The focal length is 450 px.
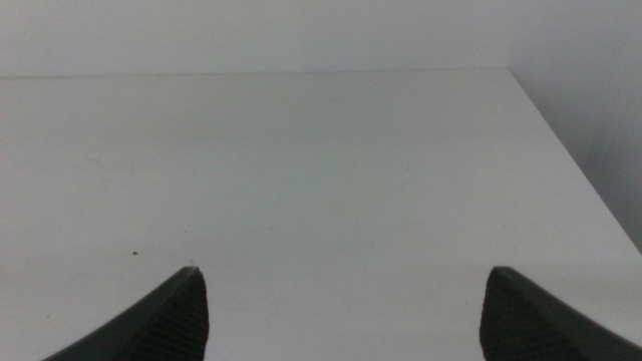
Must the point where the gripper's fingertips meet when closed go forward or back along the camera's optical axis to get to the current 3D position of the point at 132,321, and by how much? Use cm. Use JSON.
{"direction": "back", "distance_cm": 3.0}

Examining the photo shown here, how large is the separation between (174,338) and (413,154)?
1.262 ft

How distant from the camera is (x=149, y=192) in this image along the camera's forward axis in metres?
0.41

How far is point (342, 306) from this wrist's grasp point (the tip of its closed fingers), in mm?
189

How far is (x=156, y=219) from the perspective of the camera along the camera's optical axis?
0.38m

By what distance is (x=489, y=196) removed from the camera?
39.3cm

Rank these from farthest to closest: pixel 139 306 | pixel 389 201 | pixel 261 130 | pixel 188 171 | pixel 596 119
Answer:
pixel 596 119 > pixel 261 130 > pixel 188 171 > pixel 389 201 > pixel 139 306

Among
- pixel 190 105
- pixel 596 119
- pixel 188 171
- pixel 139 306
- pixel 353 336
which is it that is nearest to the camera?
pixel 139 306

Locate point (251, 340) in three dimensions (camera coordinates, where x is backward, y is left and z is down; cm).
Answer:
(-28.1, 3.9, 9.7)

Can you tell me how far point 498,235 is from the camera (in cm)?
35.4

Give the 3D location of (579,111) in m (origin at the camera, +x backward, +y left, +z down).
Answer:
(-0.643, -0.374, -0.101)

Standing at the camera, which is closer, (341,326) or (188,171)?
(341,326)

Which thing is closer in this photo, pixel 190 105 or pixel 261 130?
pixel 261 130

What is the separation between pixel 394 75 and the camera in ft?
2.04

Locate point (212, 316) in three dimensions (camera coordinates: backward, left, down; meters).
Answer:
(-0.298, 0.067, 0.087)

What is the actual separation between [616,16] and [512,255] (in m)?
0.42

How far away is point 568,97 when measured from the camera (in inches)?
24.85

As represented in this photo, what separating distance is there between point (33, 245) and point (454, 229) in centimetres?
33.3

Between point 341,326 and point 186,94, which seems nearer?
point 341,326

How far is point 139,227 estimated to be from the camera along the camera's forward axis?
0.37 metres

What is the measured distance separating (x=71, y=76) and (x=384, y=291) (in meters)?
0.55

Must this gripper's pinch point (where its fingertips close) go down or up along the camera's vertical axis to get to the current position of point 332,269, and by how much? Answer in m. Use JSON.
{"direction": "down", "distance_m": 0.031}

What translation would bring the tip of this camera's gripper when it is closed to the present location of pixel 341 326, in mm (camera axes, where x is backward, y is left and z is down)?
(-169, -10, 59)

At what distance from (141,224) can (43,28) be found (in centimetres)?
38.2

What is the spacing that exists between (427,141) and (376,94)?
0.418ft

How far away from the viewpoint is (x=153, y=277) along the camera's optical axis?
1.074ft

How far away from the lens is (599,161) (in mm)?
644
